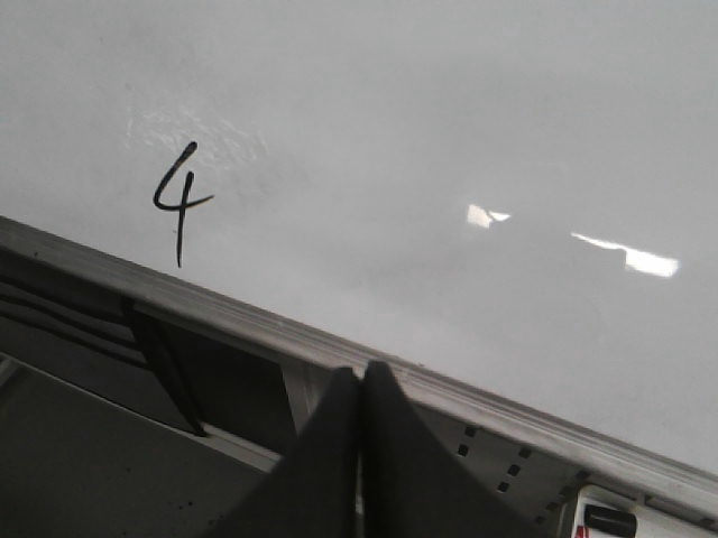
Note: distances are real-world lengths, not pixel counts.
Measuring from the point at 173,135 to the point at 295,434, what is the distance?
0.35 metres

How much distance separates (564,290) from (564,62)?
0.332 ft

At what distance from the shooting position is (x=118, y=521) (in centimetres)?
103.0

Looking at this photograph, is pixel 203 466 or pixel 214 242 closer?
pixel 214 242

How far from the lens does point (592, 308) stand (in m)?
0.25

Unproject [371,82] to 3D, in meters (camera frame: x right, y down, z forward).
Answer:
(0.004, -0.085, 0.267)

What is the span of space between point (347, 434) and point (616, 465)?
21.9 centimetres

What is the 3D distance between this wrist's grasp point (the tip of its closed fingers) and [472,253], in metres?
0.16

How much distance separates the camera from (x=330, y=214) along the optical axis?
285 millimetres

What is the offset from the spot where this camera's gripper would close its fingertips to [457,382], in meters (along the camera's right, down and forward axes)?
(0.046, 0.031, 0.159)

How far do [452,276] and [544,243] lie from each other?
4.5 cm

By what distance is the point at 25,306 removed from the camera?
53.9 centimetres

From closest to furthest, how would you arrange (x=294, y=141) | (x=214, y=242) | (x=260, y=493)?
(x=260, y=493) → (x=294, y=141) → (x=214, y=242)

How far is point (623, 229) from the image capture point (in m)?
0.24

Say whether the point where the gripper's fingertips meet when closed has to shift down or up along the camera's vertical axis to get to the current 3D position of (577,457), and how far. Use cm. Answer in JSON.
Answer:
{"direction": "down", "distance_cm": 6.2}

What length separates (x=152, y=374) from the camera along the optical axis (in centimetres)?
54.4

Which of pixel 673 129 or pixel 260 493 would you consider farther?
pixel 673 129

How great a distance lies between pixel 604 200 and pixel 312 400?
0.960ft

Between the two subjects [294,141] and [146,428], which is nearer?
[294,141]

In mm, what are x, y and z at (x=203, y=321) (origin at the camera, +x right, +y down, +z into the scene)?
(-90, 36, 311)

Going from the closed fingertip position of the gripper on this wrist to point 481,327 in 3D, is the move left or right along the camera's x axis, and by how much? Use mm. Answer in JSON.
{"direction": "right", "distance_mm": 57}

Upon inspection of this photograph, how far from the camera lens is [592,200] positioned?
245mm

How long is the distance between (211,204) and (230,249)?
27mm

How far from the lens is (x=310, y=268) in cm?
29.3

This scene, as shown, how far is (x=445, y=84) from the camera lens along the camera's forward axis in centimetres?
25.7

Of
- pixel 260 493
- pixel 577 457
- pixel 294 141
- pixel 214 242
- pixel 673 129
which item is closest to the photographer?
pixel 260 493

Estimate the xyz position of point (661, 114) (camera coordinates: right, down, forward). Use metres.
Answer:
(0.125, -0.060, 0.232)
